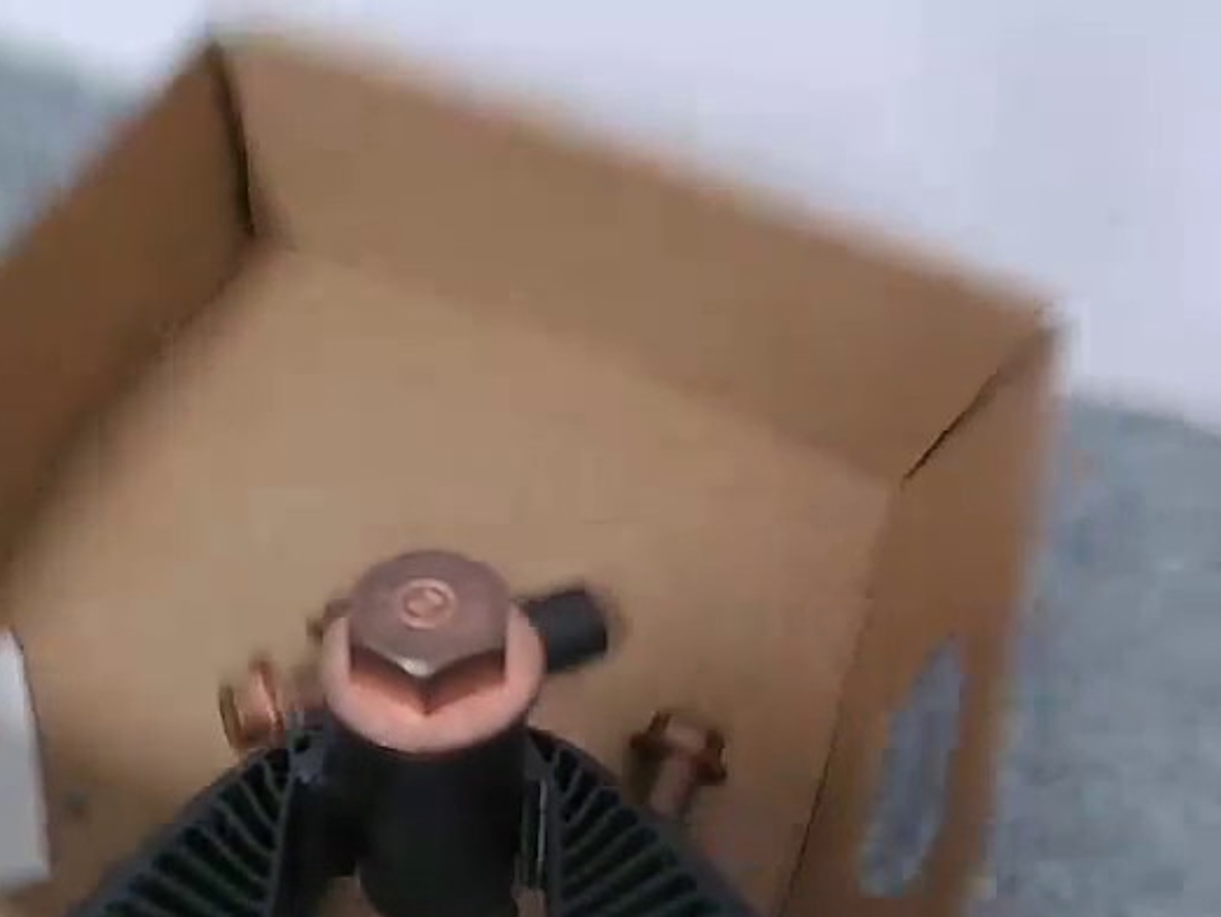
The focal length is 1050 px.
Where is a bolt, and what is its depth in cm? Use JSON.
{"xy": [429, 614], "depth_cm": 10.4}
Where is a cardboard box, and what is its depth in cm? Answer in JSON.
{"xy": [345, 316], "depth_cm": 28.6}
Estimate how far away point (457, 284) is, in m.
0.275
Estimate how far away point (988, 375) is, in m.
0.242
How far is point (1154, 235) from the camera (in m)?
0.258
